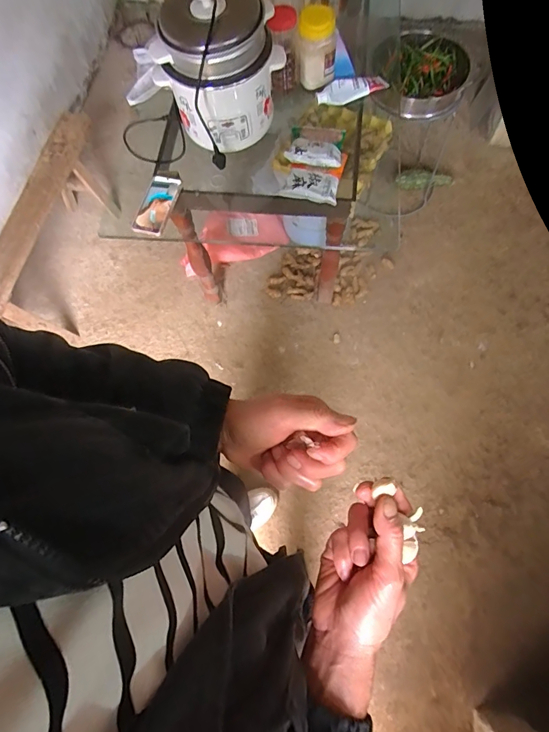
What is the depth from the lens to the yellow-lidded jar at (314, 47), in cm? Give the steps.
Opposite edges: (316, 3), (316, 91)
Physical size across the line of sight ≈ 22.9 cm
Size in pixels = 91 − 3 = 88 px
Focal length ≈ 390 px
Depth = focal length × physical size ÷ size in pixels = 390 × 22.9 ÷ 88 = 101.5 cm
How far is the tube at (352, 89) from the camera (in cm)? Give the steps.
Opposite edges: (315, 96), (389, 85)
Physical size across the line of sight ≈ 20.2 cm
Size in pixels = √((389 − 315)² + (96 − 85)²) = 75 px
Depth = focal length × physical size ÷ size in pixels = 390 × 20.2 ÷ 75 = 105.0 cm
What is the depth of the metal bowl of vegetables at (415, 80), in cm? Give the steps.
Opposite edges: (371, 68), (471, 68)
Physical size across the line of sight ≈ 32.6 cm
Size in pixels = 471 − 371 = 100 px
Depth = focal length × physical size ÷ size in pixels = 390 × 32.6 ÷ 100 = 127.1 cm
